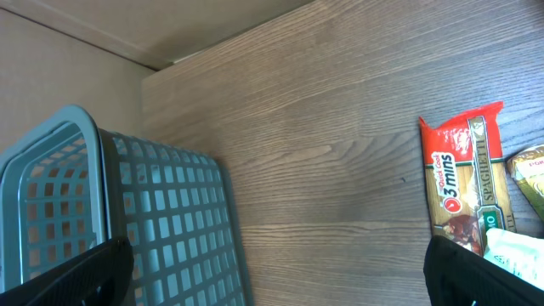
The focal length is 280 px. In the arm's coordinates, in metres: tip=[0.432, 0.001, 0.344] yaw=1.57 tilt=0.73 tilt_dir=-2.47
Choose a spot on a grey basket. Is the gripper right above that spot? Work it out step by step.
Grey basket: at (99, 184)
Going straight down, the gripper lands at: (388, 197)
Error right in the picture ≈ -0.249 m
Error up in the picture ≈ 0.018 m
Picture right, in the arm's axes = (cos(yaw), sin(yaw)) = (cos(1.57), sin(1.57)) = (0.001, 1.000)
Picture up, in the arm's axes = (-sin(yaw), cos(yaw)) = (-1.000, 0.001)
Move = error right × picture right + error up × picture up = -0.249 × (0.001, 1.000) + 0.018 × (-1.000, 0.001) = (-0.018, -0.249) m
New position = tip + move = (0.432, 0.001) + (-0.018, -0.249) = (0.414, -0.248) m
Length of the move = √((-0.018)² + (-0.249)²) = 0.250 m
Lined up (within 0.02 m)? 0.250 ≥ 0.02, so no
